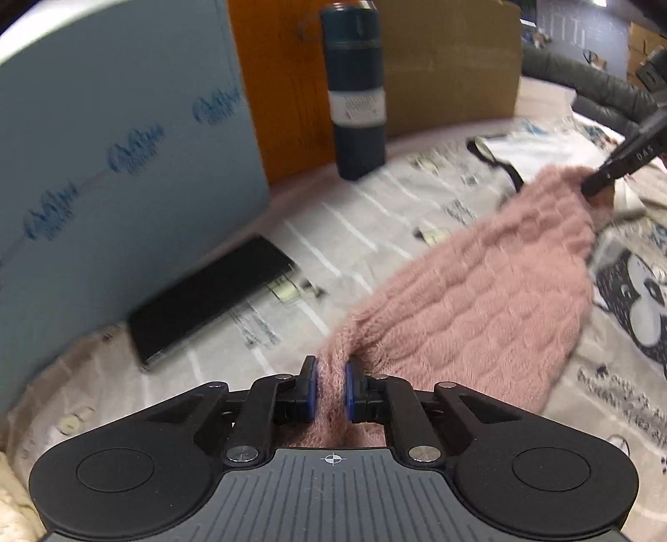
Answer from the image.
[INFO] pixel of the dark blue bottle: (357, 92)
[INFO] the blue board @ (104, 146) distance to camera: 162 millimetres
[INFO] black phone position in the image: (209, 304)
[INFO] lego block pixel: Not in frame
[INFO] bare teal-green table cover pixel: No bare teal-green table cover in this image
